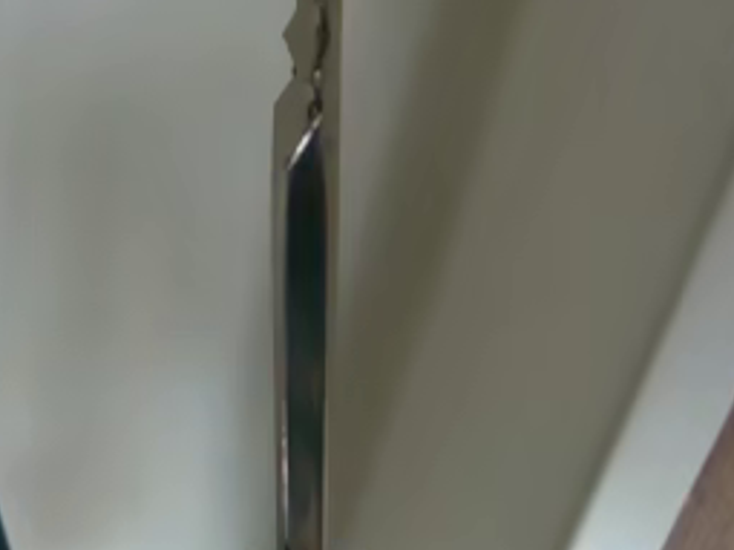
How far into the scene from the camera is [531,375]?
0.141 metres

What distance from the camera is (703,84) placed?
0.118m

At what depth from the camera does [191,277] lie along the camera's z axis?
0.491 feet

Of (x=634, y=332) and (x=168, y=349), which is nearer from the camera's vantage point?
(x=634, y=332)

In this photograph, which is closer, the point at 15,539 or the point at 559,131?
the point at 559,131

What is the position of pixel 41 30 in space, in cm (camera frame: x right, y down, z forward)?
(-4.5, -3.4, 12.8)

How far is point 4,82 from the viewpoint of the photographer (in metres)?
0.129

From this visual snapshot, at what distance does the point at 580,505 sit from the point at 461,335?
0.035m

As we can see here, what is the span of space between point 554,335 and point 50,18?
84 mm

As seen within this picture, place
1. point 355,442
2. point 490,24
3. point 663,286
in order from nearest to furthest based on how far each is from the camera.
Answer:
point 663,286 < point 490,24 < point 355,442

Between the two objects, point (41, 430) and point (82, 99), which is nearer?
point (82, 99)

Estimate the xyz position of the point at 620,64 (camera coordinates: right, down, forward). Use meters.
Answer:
(0.034, -0.029, 0.130)

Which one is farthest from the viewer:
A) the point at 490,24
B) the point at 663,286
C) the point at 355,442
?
the point at 355,442

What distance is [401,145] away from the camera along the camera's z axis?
0.490 ft

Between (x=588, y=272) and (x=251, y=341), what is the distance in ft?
0.189

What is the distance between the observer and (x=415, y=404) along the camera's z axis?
16.3 cm

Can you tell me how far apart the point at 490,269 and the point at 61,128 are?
0.069 metres

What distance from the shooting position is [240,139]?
142 mm

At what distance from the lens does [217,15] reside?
13.3cm

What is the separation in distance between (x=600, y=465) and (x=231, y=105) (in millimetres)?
73

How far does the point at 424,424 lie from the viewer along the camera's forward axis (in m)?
0.161

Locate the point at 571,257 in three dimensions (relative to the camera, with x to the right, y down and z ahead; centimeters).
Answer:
(2.9, -0.2, 13.5)

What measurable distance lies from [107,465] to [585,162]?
3.69 inches
